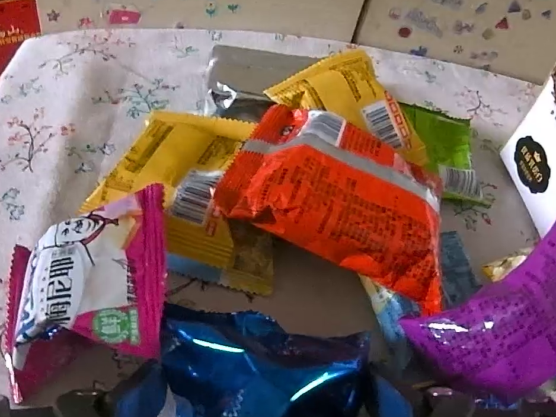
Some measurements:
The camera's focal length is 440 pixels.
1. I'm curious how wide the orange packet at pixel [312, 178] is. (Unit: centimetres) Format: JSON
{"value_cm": 9.4}
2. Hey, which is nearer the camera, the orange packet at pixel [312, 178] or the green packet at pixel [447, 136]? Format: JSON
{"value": "orange packet"}
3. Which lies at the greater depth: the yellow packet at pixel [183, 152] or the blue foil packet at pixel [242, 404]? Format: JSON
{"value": "yellow packet"}
